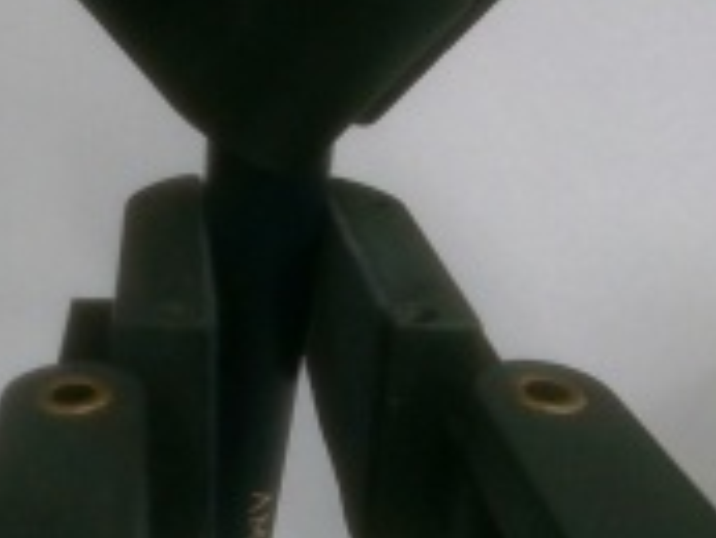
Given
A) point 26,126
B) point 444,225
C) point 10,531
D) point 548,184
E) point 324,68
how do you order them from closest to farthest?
point 10,531 < point 324,68 < point 26,126 < point 444,225 < point 548,184

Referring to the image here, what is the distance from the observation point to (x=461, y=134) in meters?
0.337

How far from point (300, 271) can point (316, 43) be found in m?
0.027

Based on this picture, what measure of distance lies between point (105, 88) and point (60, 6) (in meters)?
0.051

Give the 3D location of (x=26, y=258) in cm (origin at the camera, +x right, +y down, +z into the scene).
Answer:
(-9.2, -0.2, 24.0)

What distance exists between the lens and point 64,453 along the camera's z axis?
6.0 cm

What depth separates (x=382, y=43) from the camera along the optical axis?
0.073 metres

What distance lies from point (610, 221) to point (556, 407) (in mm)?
266

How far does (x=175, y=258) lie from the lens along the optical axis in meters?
0.082

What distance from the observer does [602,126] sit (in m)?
0.367

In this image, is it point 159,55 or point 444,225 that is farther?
point 444,225

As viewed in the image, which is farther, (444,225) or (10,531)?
(444,225)

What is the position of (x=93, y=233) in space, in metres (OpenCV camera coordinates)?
(-0.077, -0.010, 0.254)

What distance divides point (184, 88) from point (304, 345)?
36 millimetres

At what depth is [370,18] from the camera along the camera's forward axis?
0.225ft

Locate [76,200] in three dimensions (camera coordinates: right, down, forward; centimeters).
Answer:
(-8.4, -2.0, 26.0)

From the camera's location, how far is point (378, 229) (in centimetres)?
9.0

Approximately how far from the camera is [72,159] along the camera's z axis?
0.270 m

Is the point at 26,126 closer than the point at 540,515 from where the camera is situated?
No

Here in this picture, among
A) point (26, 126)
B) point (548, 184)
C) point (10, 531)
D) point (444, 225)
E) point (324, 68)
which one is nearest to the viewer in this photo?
point (10, 531)

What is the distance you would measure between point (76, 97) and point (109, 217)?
2.22 inches

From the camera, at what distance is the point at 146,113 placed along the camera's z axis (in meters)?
0.295
